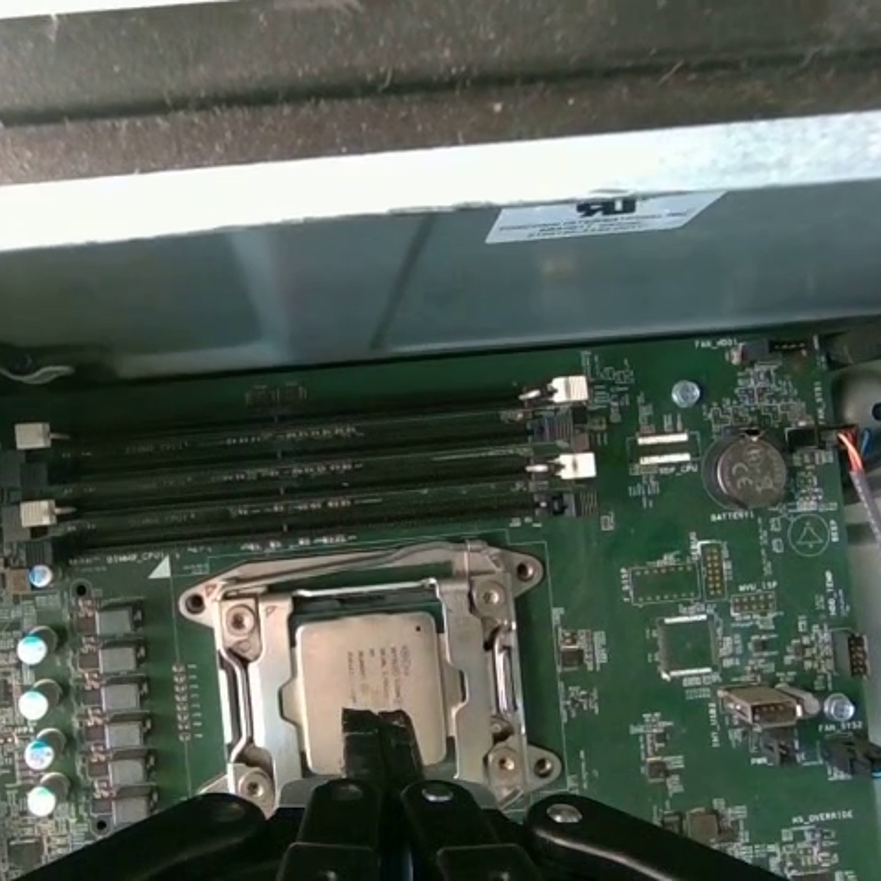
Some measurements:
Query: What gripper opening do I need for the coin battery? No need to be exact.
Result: 1 inch.
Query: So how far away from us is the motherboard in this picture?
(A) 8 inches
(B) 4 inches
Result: (A) 8 inches
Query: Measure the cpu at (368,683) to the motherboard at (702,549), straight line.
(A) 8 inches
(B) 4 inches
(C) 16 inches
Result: (B) 4 inches
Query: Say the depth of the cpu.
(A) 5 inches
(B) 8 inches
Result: (B) 8 inches
